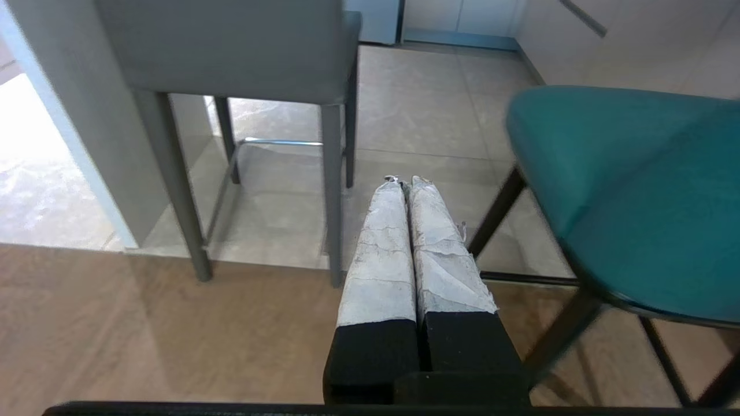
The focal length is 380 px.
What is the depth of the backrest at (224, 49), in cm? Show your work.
Actual size ≈ 37.3 cm
Edges: (114, 49), (344, 49)
Size in the image = 344 - 114 = 230 px
Distance from the camera = focal length * actual size / size in the image = 380 * 37.3 / 230 = 61.6 cm
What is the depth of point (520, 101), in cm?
59.1
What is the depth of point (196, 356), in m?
0.866
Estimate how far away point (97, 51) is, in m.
0.848
